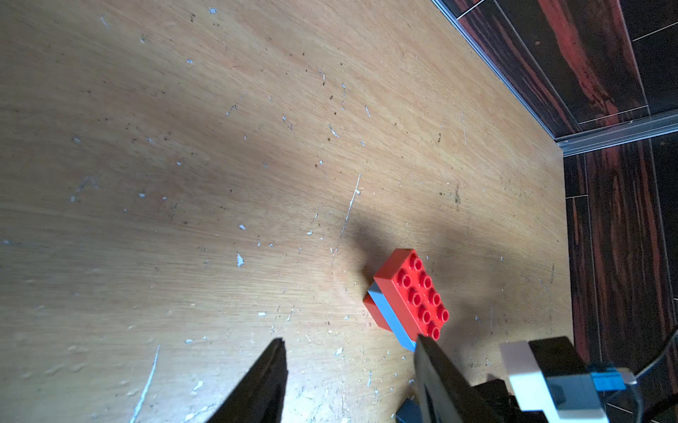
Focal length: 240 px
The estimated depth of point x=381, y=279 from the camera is 173 millimeters.
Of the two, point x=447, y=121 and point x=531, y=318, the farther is point x=531, y=318.
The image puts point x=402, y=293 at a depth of 168 millimeters.
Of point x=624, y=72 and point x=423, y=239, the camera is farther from point x=624, y=72.
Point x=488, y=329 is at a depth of 338 millimeters.
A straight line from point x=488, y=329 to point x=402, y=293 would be 255 millimeters long.
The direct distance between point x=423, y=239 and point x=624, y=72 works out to 525 millimeters.
